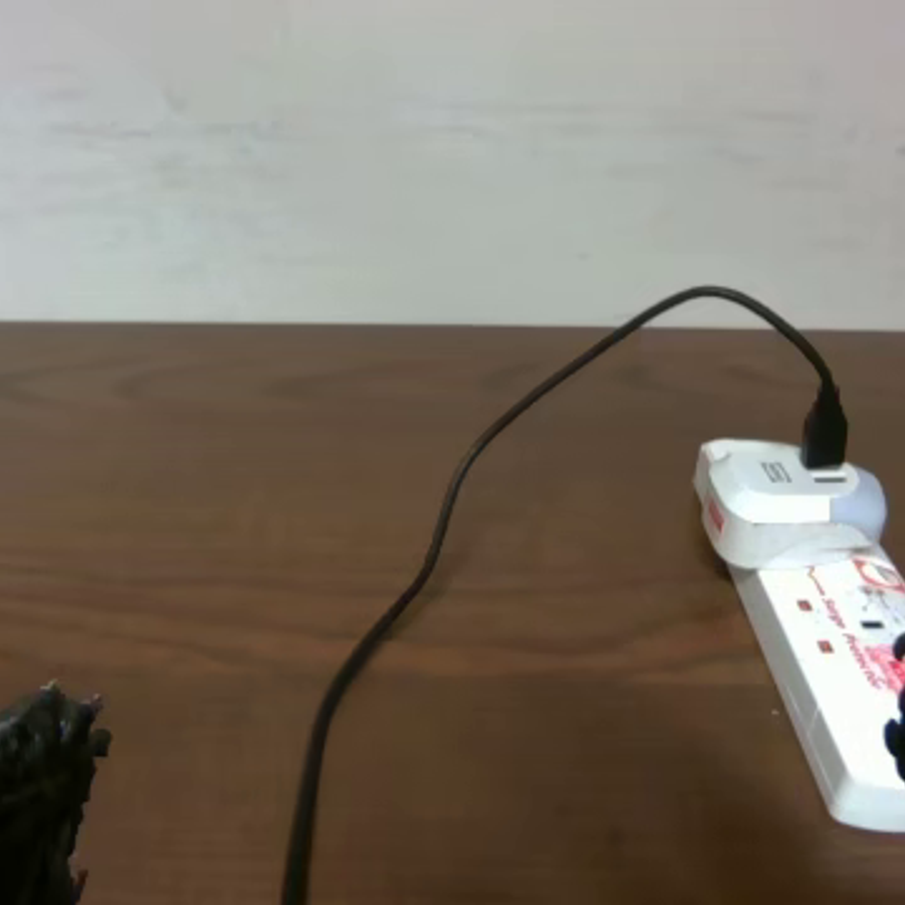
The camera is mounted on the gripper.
Q: how far do I still have to push forward to be even with the white adapter at pixel <793, 519>
Reply in plain English.
A: Still 213 millimeters.
Q: What is the lateral distance, with direction, from the gripper tips to the white adapter at pixel <793, 519>? Reply in plain English.
A: 129 millimeters right, more or less.
